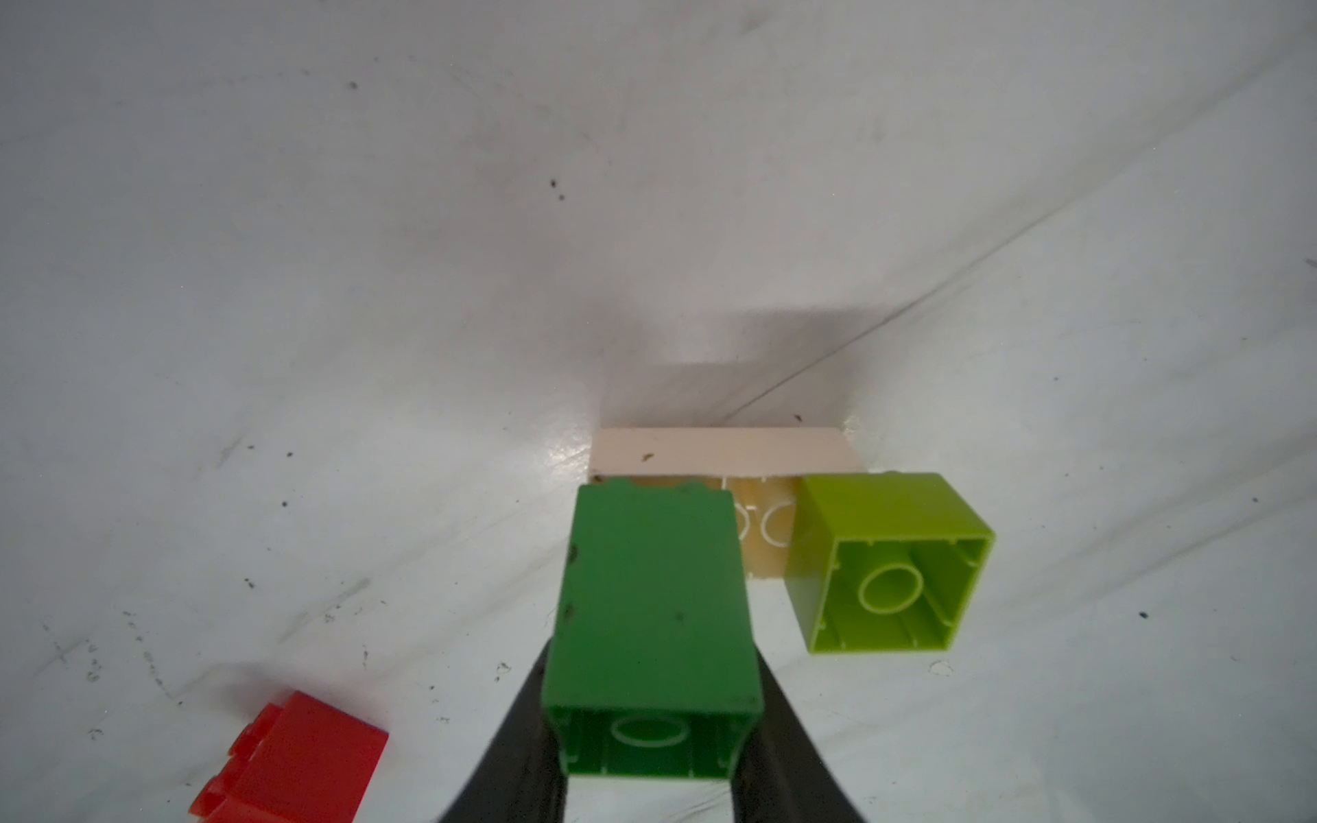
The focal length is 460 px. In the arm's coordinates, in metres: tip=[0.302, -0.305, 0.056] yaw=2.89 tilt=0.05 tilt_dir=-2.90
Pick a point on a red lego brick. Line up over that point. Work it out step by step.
Red lego brick: at (304, 758)
Spot straight below the gripper: (646, 516)
Error right in the image ≈ -0.118 m
Error up in the image ≈ -0.084 m
Image right, in the arm's axes = (cos(yaw), sin(yaw)) = (cos(2.89), sin(2.89)) = (-0.969, 0.249)
Image up, in the arm's axes = (-sin(yaw), cos(yaw)) = (-0.249, -0.969)
Move = error right * image right + error up * image up = -0.118 * (-0.969, 0.249) + (-0.084) * (-0.249, -0.969) = (0.135, 0.052) m
Goal = tip + move = (0.302, -0.305) + (0.135, 0.052) = (0.437, -0.253) m
Distance to move = sqrt(0.135^2 + 0.052^2) = 0.145 m
Already lined up (within 0.02 m)? 0.145 >= 0.02, so no
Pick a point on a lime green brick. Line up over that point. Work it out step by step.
Lime green brick: at (889, 541)
Spot straight below the gripper: (646, 516)
Error right in the image ≈ 0.046 m
Error up in the image ≈ 0.024 m (measured parallel to the ground, though from here the point appears below the landing spot)
Image right, in the arm's axes = (cos(yaw), sin(yaw)) = (cos(2.89), sin(2.89)) = (-0.969, 0.249)
Image up, in the arm's axes = (-sin(yaw), cos(yaw)) = (-0.249, -0.969)
Move = error right * image right + error up * image up = 0.046 * (-0.969, 0.249) + 0.024 * (-0.249, -0.969) = (-0.051, -0.012) m
Goal = tip + move = (0.302, -0.305) + (-0.051, -0.012) = (0.251, -0.317) m
Distance to move = sqrt((-0.051)^2 + (-0.012)^2) = 0.052 m
Already lined up (within 0.02 m)? 0.052 >= 0.02, so no
